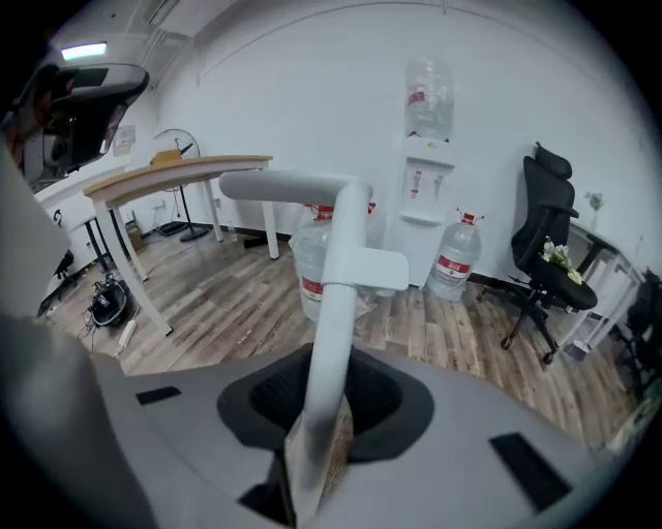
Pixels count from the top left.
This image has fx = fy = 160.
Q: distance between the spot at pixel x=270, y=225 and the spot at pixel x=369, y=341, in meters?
approx. 0.980m
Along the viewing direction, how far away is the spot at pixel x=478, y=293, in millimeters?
approx. 895mm
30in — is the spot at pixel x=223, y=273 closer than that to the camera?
nope
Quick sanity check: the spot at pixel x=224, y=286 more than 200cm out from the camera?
nope
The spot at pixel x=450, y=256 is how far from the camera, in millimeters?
approx. 784mm
